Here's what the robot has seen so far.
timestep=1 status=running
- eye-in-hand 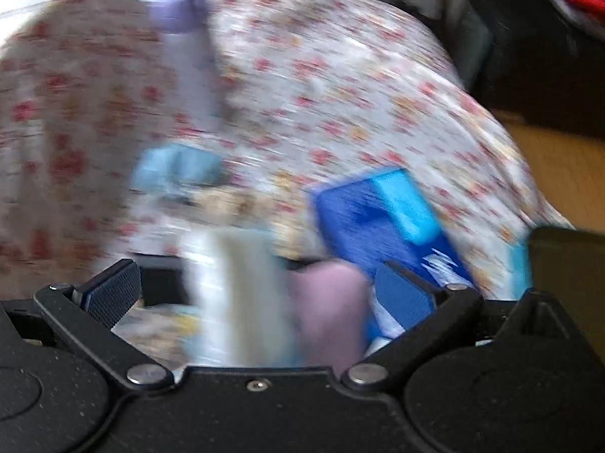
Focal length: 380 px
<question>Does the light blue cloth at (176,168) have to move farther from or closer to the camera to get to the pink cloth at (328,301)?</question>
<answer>Closer</answer>
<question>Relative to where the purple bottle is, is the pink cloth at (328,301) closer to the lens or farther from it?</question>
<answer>Closer</answer>
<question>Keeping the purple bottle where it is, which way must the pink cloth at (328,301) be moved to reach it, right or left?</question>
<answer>Left</answer>
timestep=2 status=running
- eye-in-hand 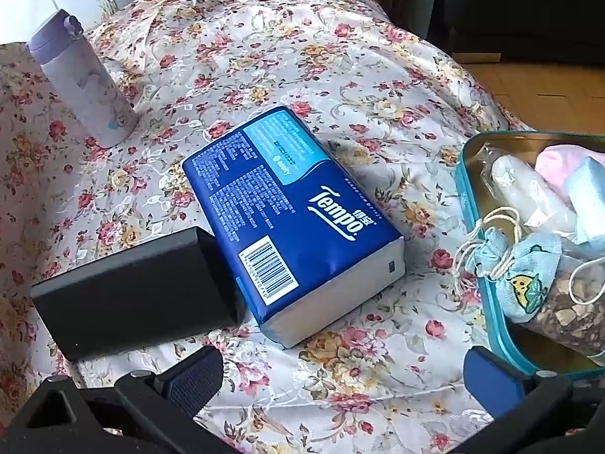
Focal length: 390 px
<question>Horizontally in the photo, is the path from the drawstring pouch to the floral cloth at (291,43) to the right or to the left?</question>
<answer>Left</answer>
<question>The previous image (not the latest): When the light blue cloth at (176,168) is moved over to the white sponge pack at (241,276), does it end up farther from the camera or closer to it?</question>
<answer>Closer</answer>
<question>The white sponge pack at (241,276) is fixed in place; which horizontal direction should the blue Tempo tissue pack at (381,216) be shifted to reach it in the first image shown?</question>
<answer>Left</answer>
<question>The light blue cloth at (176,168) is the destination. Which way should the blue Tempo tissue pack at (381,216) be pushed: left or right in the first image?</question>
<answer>Left</answer>
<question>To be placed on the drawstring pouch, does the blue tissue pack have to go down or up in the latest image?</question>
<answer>Down</answer>
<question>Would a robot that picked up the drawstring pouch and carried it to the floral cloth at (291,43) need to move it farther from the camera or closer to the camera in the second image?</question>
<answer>Farther</answer>
